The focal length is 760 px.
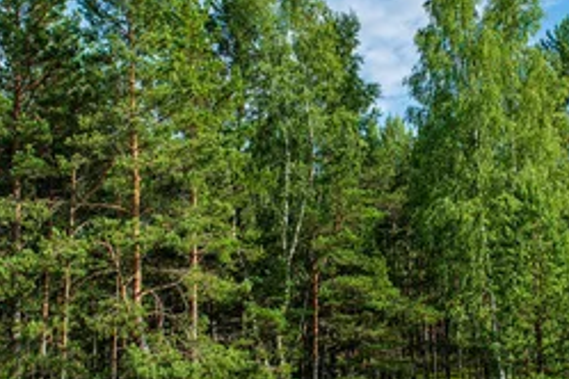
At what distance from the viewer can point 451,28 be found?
73.1 ft

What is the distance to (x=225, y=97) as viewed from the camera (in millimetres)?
25022

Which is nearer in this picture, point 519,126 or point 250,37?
point 519,126

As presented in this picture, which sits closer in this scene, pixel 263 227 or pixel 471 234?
pixel 471 234

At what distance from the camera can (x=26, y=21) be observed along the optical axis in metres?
24.0

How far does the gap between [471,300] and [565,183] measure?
15.8ft

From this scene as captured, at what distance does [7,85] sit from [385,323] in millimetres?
15600

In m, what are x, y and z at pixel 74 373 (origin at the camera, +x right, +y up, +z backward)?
(-6.09, -5.39, -22.58)

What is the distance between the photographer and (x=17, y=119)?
24.1m

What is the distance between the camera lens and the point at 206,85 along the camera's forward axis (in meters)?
23.4

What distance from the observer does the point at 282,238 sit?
2615 centimetres

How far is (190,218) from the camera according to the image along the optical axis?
69.9 feet

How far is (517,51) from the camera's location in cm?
2259

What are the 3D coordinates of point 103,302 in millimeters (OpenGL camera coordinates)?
(-4806, -3053, -20782)

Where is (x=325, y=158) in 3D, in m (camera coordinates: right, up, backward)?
(1.45, 1.05, -26.16)

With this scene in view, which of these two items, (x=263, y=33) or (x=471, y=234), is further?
(x=263, y=33)

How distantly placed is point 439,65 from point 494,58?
63.3 inches

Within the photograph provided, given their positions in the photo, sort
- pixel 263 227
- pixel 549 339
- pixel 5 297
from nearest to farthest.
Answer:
pixel 549 339
pixel 5 297
pixel 263 227

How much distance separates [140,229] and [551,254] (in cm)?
1123

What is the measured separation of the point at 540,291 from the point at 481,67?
6.64 m

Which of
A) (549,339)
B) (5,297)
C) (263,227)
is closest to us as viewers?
(549,339)

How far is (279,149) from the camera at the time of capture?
84.7 ft

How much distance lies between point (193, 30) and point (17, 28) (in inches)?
203
